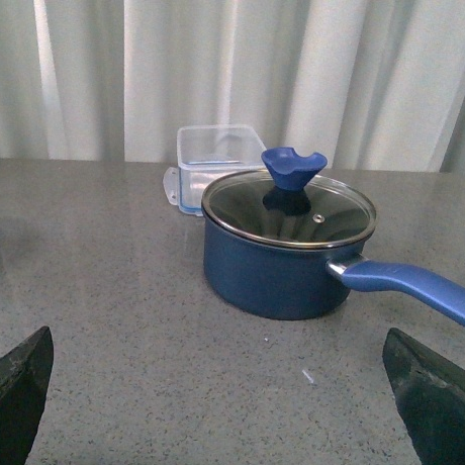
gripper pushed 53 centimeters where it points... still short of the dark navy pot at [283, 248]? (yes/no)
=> No.
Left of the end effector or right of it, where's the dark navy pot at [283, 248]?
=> From what I can see, right.
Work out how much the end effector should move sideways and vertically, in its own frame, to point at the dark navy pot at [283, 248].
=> Shift 8.1 centimeters to the right and 10.1 centimeters down.
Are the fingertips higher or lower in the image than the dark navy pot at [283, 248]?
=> The fingertips are lower in the image.
